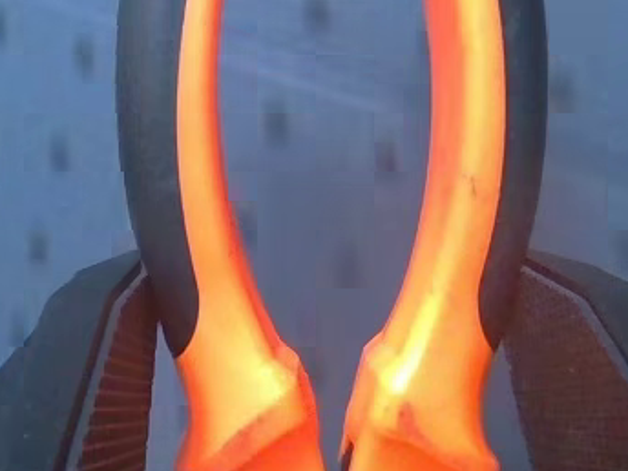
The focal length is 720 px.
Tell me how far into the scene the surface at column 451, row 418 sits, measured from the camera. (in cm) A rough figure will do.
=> 8 cm
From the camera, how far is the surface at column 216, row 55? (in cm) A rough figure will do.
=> 8 cm
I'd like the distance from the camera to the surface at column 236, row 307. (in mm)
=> 85 mm
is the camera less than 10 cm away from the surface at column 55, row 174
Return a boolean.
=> false
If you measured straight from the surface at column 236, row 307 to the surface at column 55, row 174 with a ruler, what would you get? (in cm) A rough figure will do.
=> 9 cm
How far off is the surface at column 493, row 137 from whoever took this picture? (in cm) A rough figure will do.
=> 8 cm
